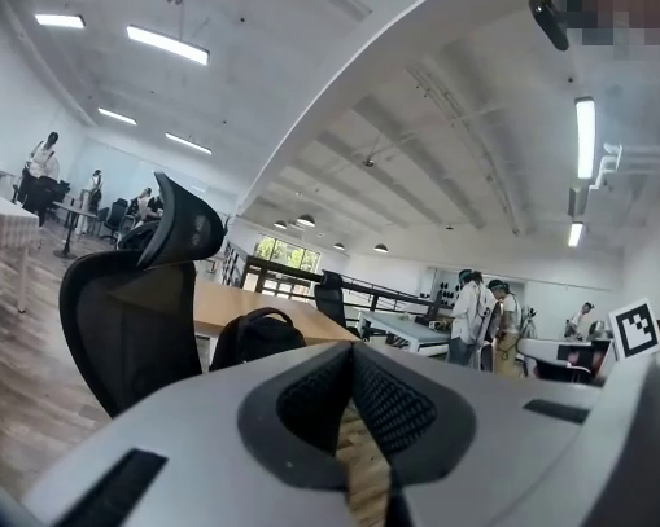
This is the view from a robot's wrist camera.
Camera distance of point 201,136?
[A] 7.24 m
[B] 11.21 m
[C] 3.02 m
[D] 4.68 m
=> [D] 4.68 m
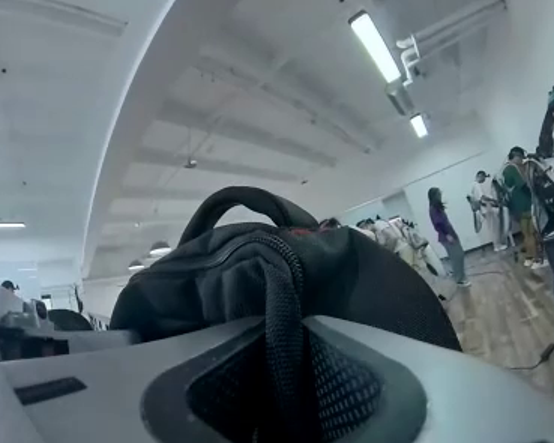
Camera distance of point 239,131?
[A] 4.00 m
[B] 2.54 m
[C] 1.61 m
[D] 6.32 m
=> [A] 4.00 m
